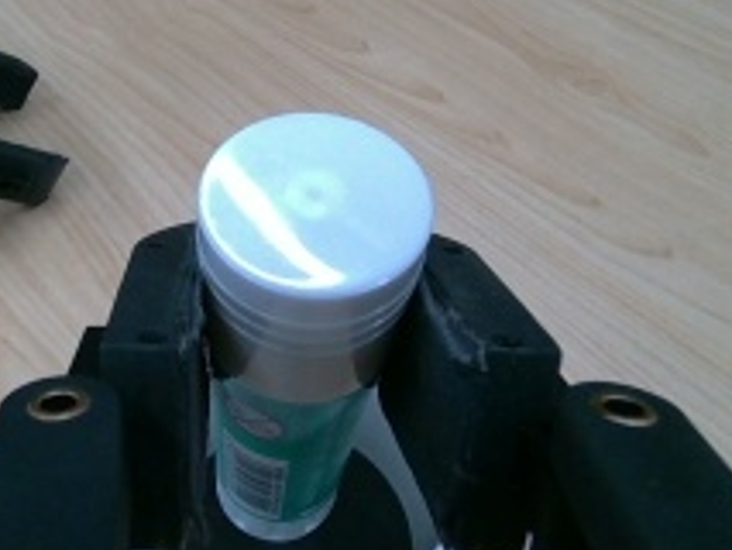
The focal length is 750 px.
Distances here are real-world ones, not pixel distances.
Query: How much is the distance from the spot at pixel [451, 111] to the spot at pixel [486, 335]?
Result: About 284 millimetres apart.
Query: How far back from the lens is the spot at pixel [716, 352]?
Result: Around 286 millimetres.
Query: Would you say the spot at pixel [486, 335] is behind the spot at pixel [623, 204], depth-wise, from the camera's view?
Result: no
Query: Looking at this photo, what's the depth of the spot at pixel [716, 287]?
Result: Roughly 304 millimetres from the viewpoint.
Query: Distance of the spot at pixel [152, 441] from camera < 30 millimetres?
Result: no
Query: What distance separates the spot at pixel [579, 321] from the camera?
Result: It's about 289 millimetres away.
